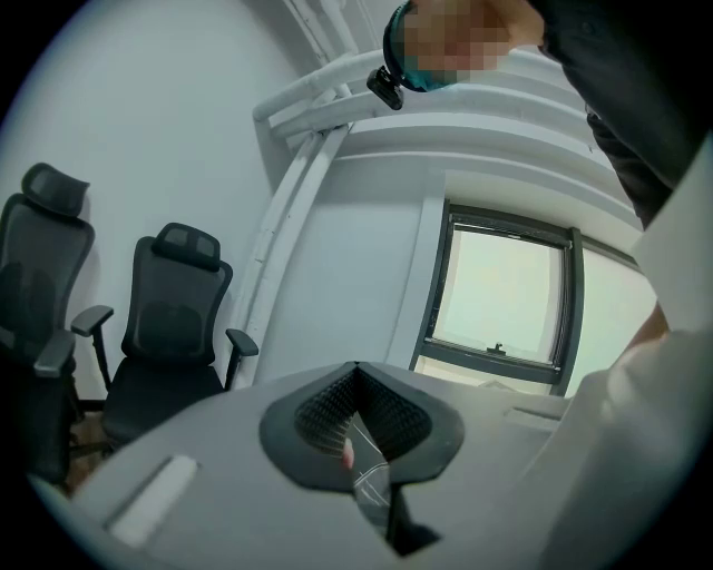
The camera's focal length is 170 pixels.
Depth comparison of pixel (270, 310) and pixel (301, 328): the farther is pixel (301, 328).
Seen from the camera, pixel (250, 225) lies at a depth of 98.7 centimetres.
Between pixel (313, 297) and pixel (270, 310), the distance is 23.1 centimetres.
